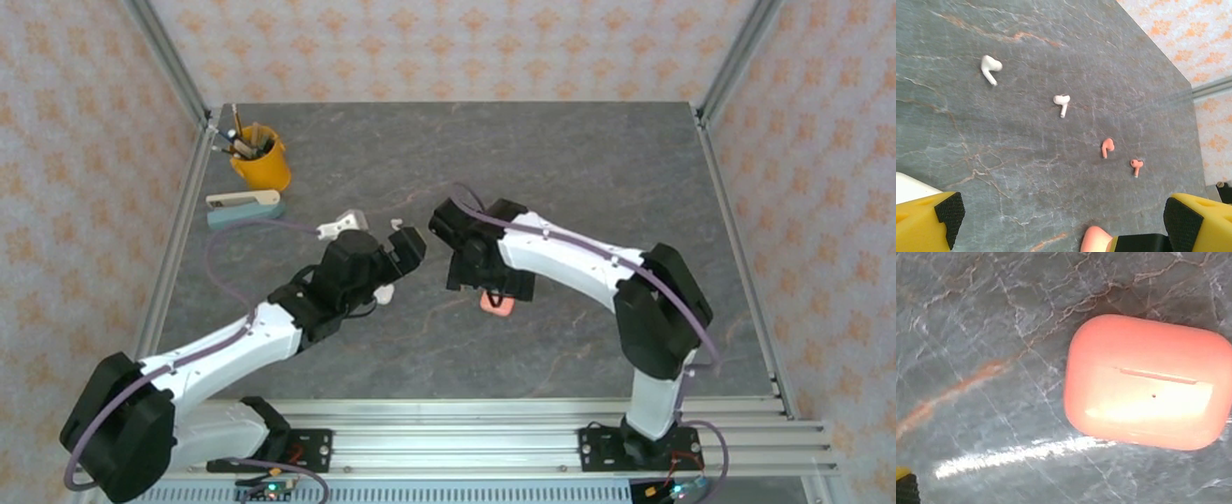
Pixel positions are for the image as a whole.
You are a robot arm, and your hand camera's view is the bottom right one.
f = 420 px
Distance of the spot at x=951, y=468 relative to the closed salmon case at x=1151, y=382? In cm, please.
~9.1 cm.
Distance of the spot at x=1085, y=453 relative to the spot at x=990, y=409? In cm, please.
~4.1 cm.
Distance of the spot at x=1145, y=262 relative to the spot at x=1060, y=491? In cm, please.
~9.8 cm.
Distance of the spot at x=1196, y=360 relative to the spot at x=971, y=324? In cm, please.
~8.1 cm.
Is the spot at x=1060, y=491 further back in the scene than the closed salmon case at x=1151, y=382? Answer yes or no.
Yes.
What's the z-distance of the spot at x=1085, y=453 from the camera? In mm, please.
~172 mm.
